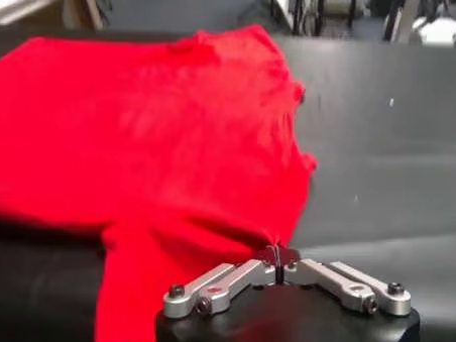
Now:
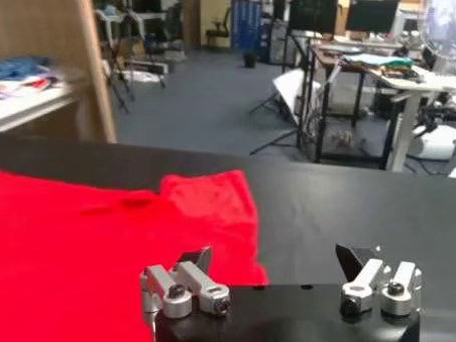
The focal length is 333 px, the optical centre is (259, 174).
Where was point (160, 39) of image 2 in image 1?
out of view
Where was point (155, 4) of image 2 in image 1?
out of view
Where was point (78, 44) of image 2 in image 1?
out of view
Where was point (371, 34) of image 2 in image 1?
out of view
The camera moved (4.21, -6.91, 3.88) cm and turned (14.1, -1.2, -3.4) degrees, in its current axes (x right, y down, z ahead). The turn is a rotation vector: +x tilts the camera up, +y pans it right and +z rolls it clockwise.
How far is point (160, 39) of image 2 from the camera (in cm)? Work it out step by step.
Same point in image 1: out of view, so can't triangulate
Depth ≈ 582.5 cm
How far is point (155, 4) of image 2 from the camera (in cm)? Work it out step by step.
Same point in image 1: out of view, so can't triangulate
Depth ≈ 651.6 cm
